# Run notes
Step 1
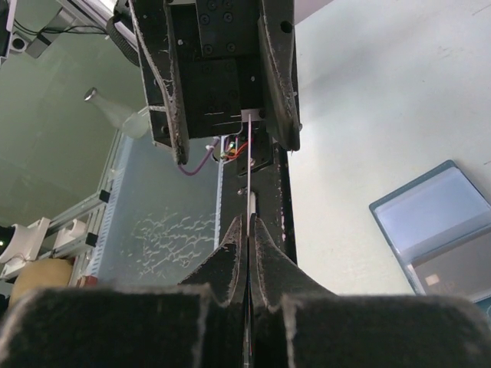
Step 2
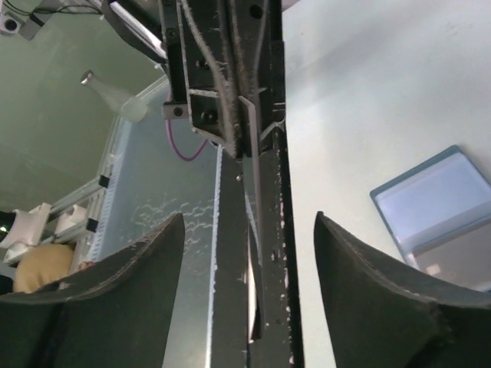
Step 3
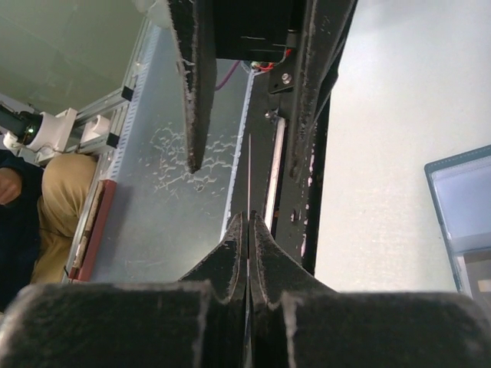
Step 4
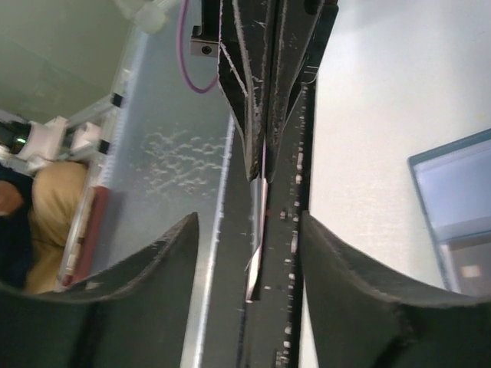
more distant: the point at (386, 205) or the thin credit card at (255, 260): The thin credit card at (255, 260).
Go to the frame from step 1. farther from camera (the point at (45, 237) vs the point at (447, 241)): The point at (45, 237).
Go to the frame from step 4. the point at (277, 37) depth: 147mm.
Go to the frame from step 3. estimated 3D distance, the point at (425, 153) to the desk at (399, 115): 53mm.
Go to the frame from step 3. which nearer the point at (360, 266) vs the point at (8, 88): The point at (360, 266).
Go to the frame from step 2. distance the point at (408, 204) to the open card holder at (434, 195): 26mm.
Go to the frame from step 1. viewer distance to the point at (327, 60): 586mm.
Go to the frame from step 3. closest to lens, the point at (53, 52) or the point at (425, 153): The point at (425, 153).
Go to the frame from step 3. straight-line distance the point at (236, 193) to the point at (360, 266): 193mm.
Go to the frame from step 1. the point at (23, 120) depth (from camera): 1471mm.
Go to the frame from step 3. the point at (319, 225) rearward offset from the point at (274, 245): 250mm.
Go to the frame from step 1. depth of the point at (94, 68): 1459mm.
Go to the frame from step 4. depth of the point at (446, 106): 305mm.
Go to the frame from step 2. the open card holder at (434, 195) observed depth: 328mm.
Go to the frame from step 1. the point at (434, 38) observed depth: 461mm.
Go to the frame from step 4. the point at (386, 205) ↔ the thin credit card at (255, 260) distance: 159mm.
